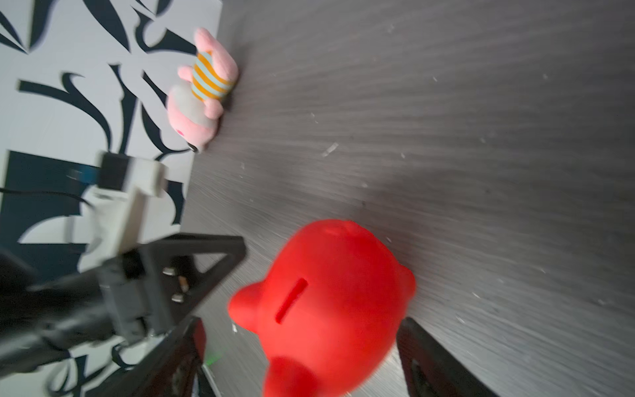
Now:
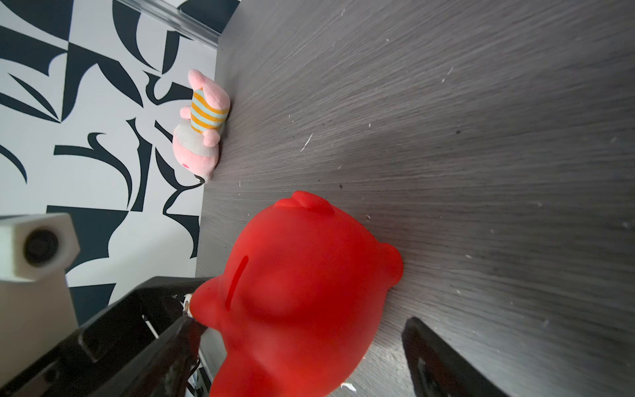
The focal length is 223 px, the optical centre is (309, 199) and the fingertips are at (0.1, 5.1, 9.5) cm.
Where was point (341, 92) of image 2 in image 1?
[376, 112]
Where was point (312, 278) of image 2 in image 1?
[361, 305]
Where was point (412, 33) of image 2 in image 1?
[461, 83]
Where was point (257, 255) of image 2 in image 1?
[314, 280]
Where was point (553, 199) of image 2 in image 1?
[553, 270]
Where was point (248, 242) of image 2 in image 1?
[301, 263]
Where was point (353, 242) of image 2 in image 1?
[389, 273]
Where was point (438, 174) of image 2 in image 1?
[462, 221]
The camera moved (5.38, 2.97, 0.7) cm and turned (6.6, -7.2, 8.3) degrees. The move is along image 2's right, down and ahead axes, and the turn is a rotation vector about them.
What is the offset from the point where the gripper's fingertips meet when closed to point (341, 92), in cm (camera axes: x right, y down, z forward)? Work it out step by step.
Match in image 1: (376, 112)
Lens distortion: small
With the camera's turn undone = (376, 112) rotated by (-6.6, 7.2, -8.3) degrees = (393, 127)
Parallax in x = 393 - 341 = 52 px
Pixels from centre = 393 - 309 = 84 px
Depth = (focal length * move right - pixels from centre * move ahead) / parallax = (223 * 5.38 - 84 * 0.7) / 52 = (1199.74 - 58.8) / 52 = 1140.94 / 52 = 21.9 cm
Right of the camera ~ 3.1 cm
Down from the camera ~ -9.9 cm
Offset = (right, down, depth) - fingertips = (3.1, -9.9, 21.9) - (0.1, 5.1, 9.5) = (3.0, -15.0, 12.4) cm
Would the fingertips close on that exact spot? no
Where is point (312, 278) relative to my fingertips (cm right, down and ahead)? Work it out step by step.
Match in image 1: (361, 305)
Lens distortion: small
With the camera's turn undone = (361, 305) rotated by (-6.6, 7.2, -8.3) degrees = (415, 332)
Parallax in x = 415 - 312 = 103 px
Pixels from centre = 415 - 309 = 106 px
Depth = (focal length * move right - pixels from centre * move ahead) / parallax = (223 * 5.38 - 106 * 0.7) / 103 = (1199.74 - 74.2) / 103 = 1125.54 / 103 = 10.9 cm
Right of the camera ~ 0.1 cm
Down from the camera ~ 3.6 cm
Offset = (right, down, depth) - fingertips = (0.1, 3.6, 10.9) - (0.1, 5.1, 9.5) = (0.0, -1.5, 1.4) cm
Would the fingertips close on that exact spot? no
